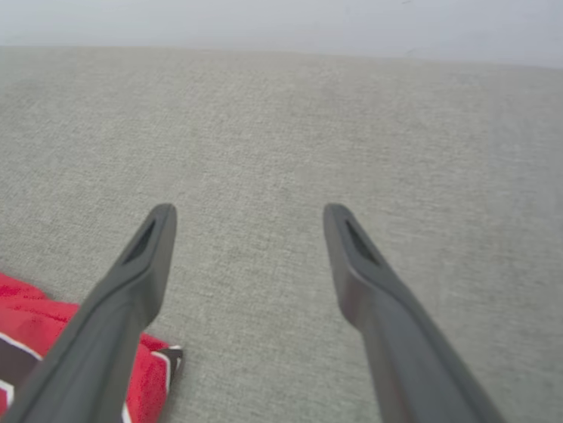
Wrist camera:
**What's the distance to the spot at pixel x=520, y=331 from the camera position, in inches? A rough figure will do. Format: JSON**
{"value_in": 7}

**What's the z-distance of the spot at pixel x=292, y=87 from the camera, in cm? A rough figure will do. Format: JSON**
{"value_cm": 32}

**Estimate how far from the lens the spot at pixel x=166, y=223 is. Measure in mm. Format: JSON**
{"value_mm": 97}

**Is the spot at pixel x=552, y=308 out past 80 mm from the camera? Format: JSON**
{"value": true}

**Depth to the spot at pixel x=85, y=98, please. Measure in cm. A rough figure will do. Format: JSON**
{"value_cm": 32}

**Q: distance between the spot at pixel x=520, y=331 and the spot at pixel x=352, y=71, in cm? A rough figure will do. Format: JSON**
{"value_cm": 24}

